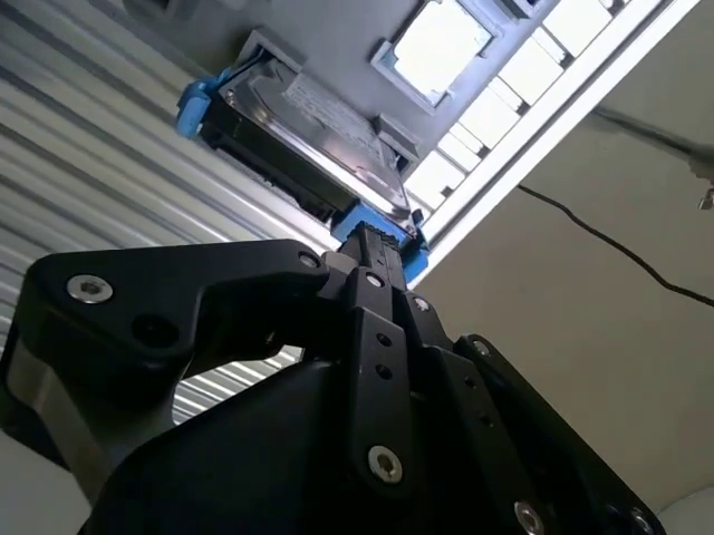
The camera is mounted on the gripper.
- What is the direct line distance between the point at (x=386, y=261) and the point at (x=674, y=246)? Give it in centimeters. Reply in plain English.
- Straight-line distance, the point at (x=386, y=261) to the point at (x=674, y=246): 114.5 cm.
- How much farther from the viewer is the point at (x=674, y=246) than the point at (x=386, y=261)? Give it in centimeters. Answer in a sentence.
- Measured from the camera, the point at (x=674, y=246) sits behind the point at (x=386, y=261) by 87.7 cm.
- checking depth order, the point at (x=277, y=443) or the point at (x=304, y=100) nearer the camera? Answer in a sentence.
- In the comparison between the point at (x=277, y=443) and the point at (x=304, y=100), the closer to the camera is the point at (x=277, y=443).
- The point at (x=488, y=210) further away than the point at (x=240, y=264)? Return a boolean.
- True
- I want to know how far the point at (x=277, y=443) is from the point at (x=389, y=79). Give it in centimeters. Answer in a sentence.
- The point at (x=389, y=79) lies at a distance from the point at (x=277, y=443) of about 26.3 cm.
